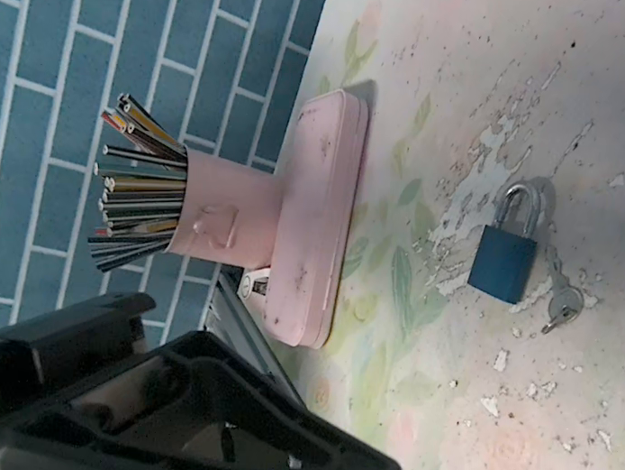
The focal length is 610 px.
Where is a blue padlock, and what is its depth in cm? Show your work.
Location: (502, 264)
Endpoints: (492, 296), (527, 184)
Size in pixels = √((527 - 492)² + (296 - 184)²) = 117 px
True size ≈ 6.4 cm
Depth = focal length · true size / size in pixels = 610 · 6.4 / 117 = 33.4 cm
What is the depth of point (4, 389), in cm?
14.2
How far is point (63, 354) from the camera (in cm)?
14.7
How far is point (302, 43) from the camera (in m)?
0.693
